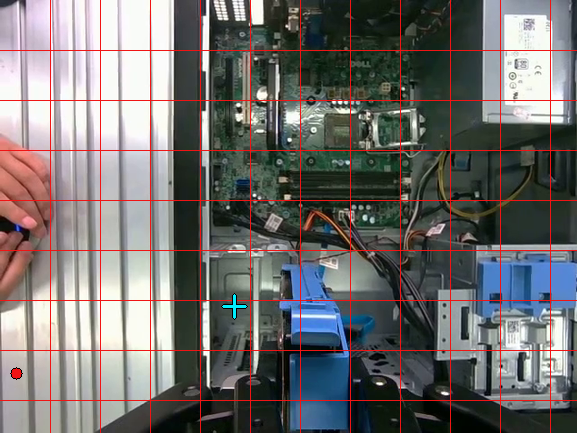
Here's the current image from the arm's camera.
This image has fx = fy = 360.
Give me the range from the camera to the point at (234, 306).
45.5 cm
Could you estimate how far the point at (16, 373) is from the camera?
44.8 cm
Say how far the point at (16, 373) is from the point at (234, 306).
28.9 cm
